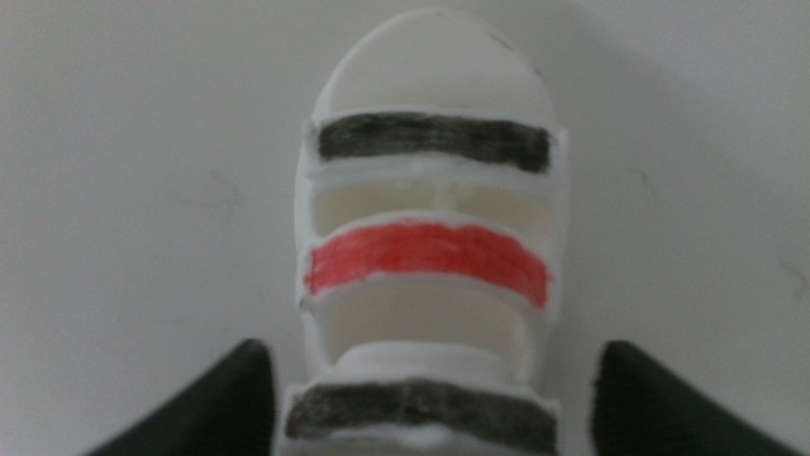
How far must the end effector travel sideways and vertically to aim directly at the shoe, in millimetres? A rough figure will do. Answer in a sentence. -> Shift it 3 mm to the left and 34 mm up.
